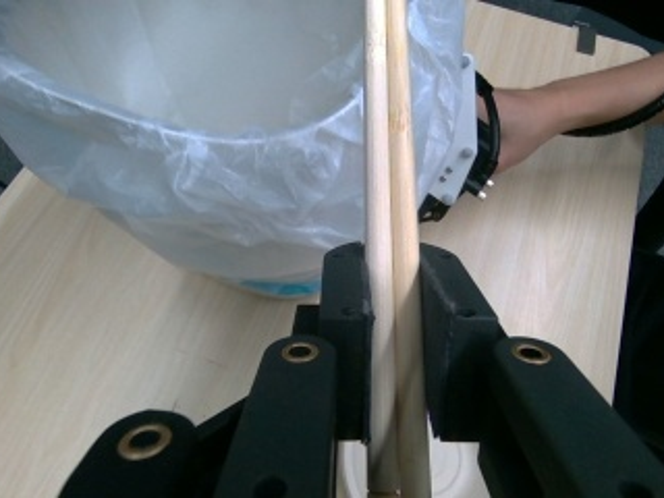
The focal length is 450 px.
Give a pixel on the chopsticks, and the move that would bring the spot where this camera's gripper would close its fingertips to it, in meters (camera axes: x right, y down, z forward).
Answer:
[389,156], offset (0.001, -0.031, 0.002)

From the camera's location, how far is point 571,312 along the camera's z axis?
40.7 centimetres

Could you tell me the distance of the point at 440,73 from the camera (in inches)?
8.48

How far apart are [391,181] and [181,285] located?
0.343 meters

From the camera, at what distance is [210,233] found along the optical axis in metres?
0.202

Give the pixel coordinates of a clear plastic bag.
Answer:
(177, 133)

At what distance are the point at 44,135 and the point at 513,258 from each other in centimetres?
38.2

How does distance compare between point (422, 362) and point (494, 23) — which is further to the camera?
point (494, 23)

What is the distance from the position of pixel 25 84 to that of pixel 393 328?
0.200 meters

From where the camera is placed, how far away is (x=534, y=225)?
44.3 centimetres

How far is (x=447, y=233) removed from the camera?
43.9 cm

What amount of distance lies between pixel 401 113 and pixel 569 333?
1.182ft

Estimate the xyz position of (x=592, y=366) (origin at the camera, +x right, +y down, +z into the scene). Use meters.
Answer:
(0.229, 0.103, 0.387)

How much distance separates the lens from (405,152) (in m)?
0.116

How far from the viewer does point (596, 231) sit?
440 millimetres

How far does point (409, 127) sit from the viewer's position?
0.393 ft

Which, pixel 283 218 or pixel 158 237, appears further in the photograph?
pixel 158 237

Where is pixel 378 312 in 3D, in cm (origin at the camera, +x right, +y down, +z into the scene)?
(1.0, 1.3, 9.4)

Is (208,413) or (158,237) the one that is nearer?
(158,237)
